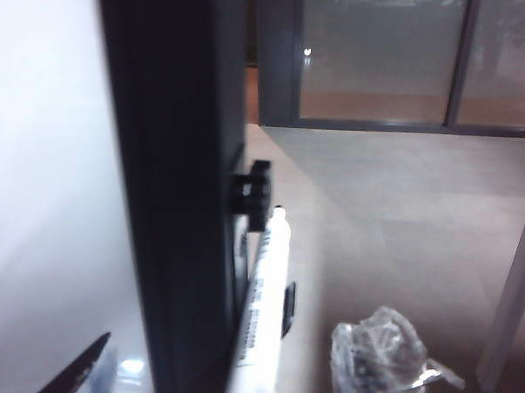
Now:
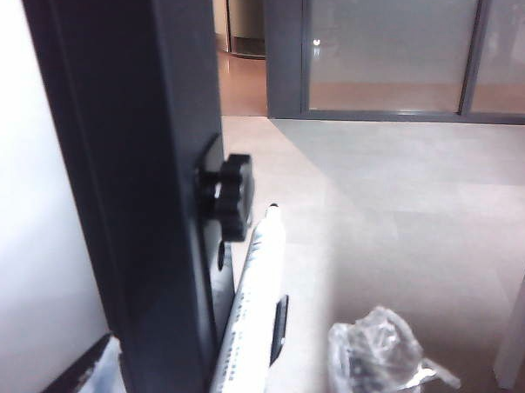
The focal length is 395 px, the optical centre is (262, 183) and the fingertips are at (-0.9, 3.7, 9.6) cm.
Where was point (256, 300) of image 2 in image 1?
[267, 285]
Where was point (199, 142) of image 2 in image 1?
[232, 148]
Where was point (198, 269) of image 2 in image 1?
[229, 254]
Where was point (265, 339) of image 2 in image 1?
[277, 317]
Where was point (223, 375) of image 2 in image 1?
[244, 343]
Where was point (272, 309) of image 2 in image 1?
[282, 294]
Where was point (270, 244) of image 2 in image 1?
[279, 240]
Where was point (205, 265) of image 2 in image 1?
[232, 252]
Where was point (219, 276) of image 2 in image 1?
[239, 264]
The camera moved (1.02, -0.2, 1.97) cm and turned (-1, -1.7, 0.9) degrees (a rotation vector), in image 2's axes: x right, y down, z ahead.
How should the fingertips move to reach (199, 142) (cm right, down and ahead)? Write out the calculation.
In image 1: (232, 148)
Lens distortion: small
Corrected for the turn = (232, 148) rotated by (1, 1.7, -0.9) degrees = (243, 141)
Parallax in x = 243 − 199 = 44 px
Pixels from centre = 243 − 262 = -19 px
Depth = (focal length × move right − pixels from centre × move ahead) / parallax = (395 × 1.02 − (-19) × 1.97) / 44 = (402.9 − (-37.43)) / 44 = 440.33 / 44 = 10.0 cm
Right of the camera = (x − centre x) × depth / focal length = (199 − 262) × 10.0 / 395 = -1.6 cm
Down from the camera = (y − centre y) × depth / focal length = (142 − 183) × 10.0 / 395 = -1.0 cm
Offset = (right, down, depth) − fingertips = (-1.6, -1.0, 10.0) − (-0.9, 3.7, 9.6) = (-0.7, -4.7, 0.4) cm
Between the fingers? no
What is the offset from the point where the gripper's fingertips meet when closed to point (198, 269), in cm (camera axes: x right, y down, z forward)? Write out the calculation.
In image 1: (229, 254)
Lens distortion: small
Corrected for the turn = (229, 254) rotated by (1, 1.7, -0.9) degrees = (242, 247)
Parallax in x = 242 − 198 = 44 px
Pixels from centre = 242 − 262 = -20 px
Depth = (focal length × move right − pixels from centre × move ahead) / parallax = (395 × 1.02 − (-20) × 1.97) / 44 = (402.9 − (-39.4)) / 44 = 442.3 / 44 = 10.1 cm
Right of the camera = (x − centre x) × depth / focal length = (198 − 262) × 10.1 / 395 = -1.6 cm
Down from the camera = (y − centre y) × depth / focal length = (269 − 183) × 10.1 / 395 = 2.2 cm
Offset = (right, down, depth) − fingertips = (-1.6, 2.2, 10.1) − (-0.9, 3.7, 9.6) = (-0.7, -1.5, 0.5) cm
Between the fingers? maybe
